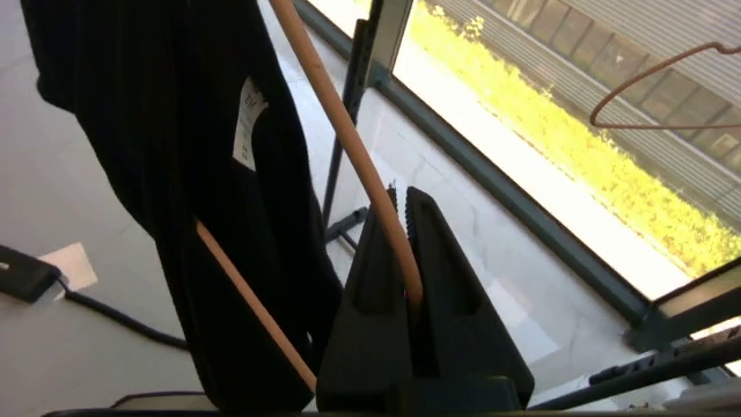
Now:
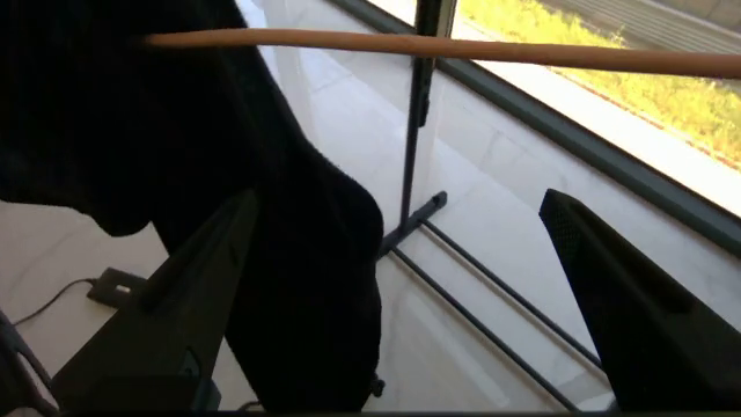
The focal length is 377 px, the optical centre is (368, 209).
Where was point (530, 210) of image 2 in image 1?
hidden
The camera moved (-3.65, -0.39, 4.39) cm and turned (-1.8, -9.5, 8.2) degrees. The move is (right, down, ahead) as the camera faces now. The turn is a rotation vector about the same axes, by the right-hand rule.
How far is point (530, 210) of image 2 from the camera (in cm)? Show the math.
Same point in image 1: hidden, so can't triangulate
Estimated depth ≈ 99.5 cm
